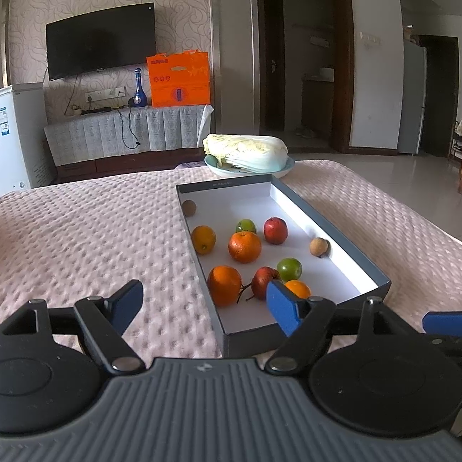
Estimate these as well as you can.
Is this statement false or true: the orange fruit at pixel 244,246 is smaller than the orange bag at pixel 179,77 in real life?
true
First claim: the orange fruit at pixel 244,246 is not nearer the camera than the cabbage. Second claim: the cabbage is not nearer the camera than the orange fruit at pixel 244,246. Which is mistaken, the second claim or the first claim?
the first claim
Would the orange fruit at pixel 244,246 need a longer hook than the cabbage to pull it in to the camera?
no
